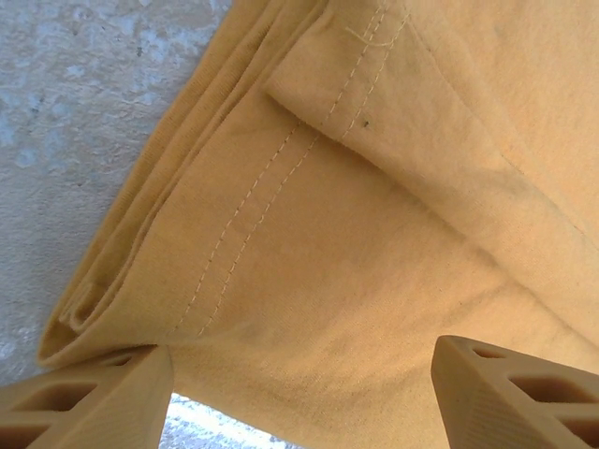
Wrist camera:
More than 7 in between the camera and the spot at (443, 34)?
No
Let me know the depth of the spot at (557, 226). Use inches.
In this image, the depth of the spot at (557, 226) is roughly 5.3 in.
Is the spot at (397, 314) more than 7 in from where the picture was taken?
No
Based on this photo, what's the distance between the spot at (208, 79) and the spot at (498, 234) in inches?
The direct distance between the spot at (208, 79) and the spot at (498, 234) works out to 4.1 in.
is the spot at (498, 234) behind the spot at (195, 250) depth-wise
Yes
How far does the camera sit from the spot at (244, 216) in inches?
Judging by eye, the spot at (244, 216) is 3.8 in from the camera.
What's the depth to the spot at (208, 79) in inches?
Along the camera's viewing axis, the spot at (208, 79) is 3.5 in out.
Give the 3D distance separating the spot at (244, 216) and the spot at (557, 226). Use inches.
In the real scene, the spot at (244, 216) and the spot at (557, 226) are separated by 4.6 in, point to point.
